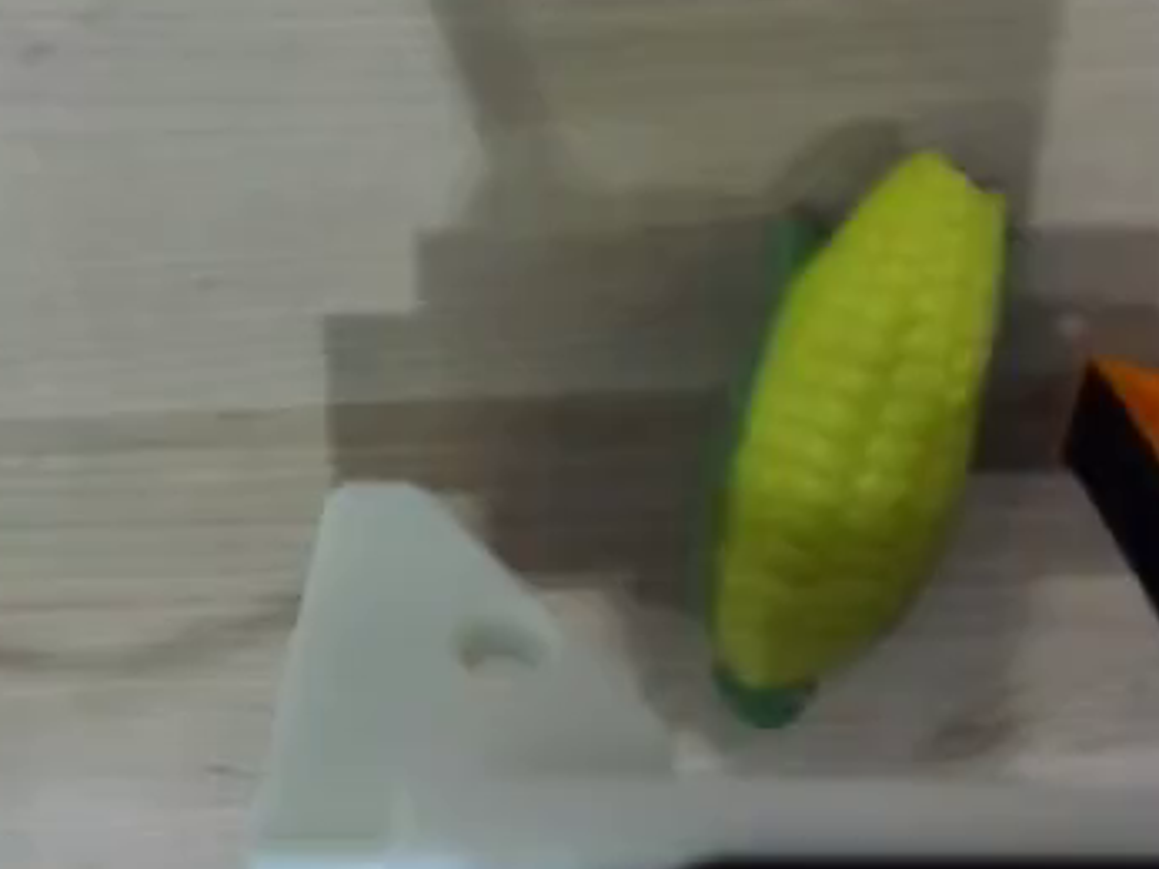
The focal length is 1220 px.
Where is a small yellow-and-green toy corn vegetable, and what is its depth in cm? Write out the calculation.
Pixel: (863, 436)
Edge pixels: (738, 408), (970, 458)
Apparent size = sqrt((970 - 738)^2 + (458 - 408)^2) = 237 px
Actual size ≈ 3.3 cm
Depth = focal length * actual size / apparent size = 1220 * 3.3 / 237 = 17.0 cm
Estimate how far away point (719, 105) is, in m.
0.170
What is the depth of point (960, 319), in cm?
16.0
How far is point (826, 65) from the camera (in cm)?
16.8
